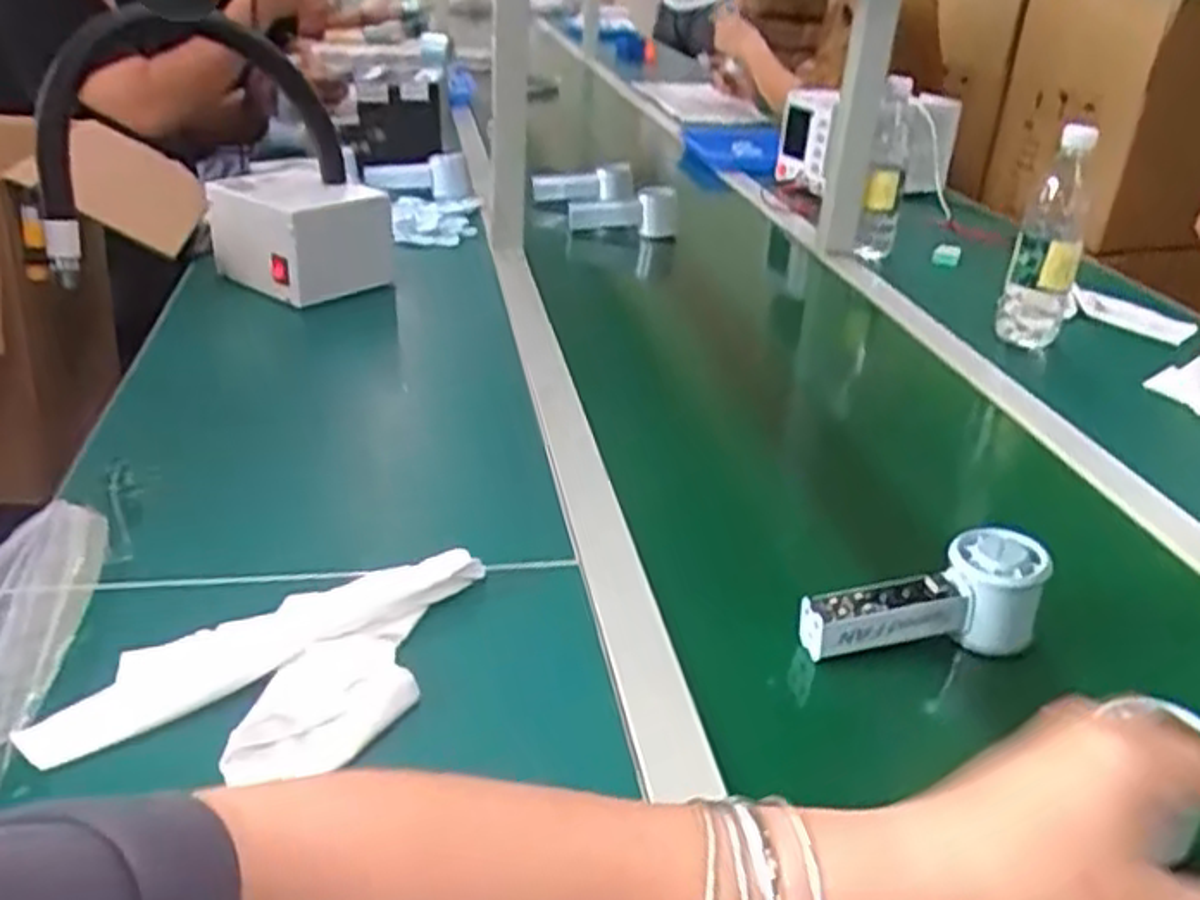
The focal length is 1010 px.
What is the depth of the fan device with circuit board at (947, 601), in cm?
62.2
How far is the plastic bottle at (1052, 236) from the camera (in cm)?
107.9
